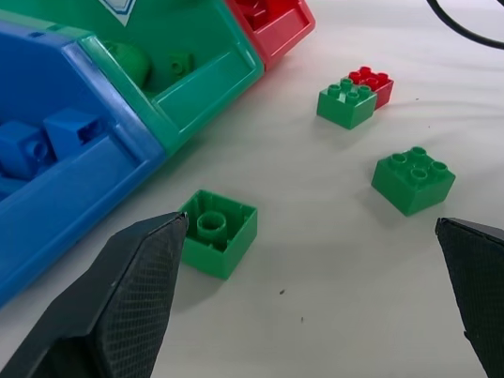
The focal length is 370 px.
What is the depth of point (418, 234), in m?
0.199
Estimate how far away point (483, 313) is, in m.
0.080
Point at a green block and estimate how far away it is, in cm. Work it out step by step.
Location: (415, 181)
Endpoints: (388, 156), (439, 202)
Size in the image = √((439 - 388)² + (202 - 156)²) = 69 px
True size ≈ 4.0 cm
Distance = focal length × true size / size in the image = 370 × 4.0 / 69 = 21.4 cm
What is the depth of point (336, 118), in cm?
27.3
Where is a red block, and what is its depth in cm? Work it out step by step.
Location: (379, 83)
Endpoints: (361, 67), (389, 100)
Size in the image = √((389 - 361)² + (100 - 67)²) = 43 px
True size ≈ 3.5 cm
Distance = focal length × true size / size in the image = 370 × 3.5 / 43 = 30.1 cm
